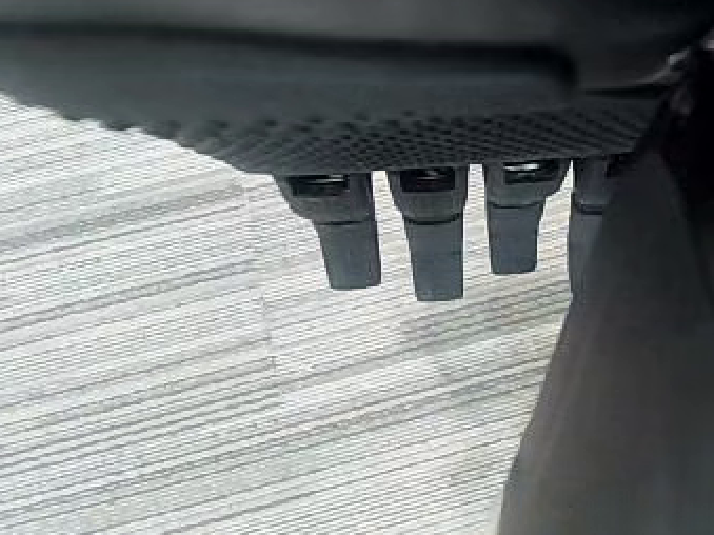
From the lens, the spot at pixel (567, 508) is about 7.7cm away.
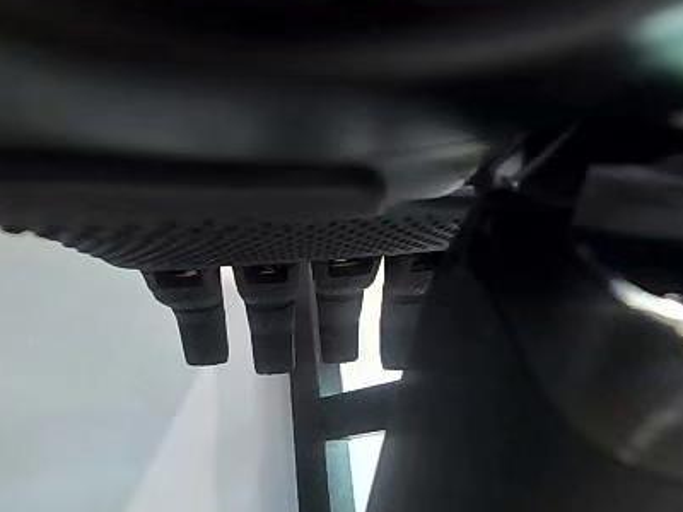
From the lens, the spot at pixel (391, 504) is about 7.2cm away.
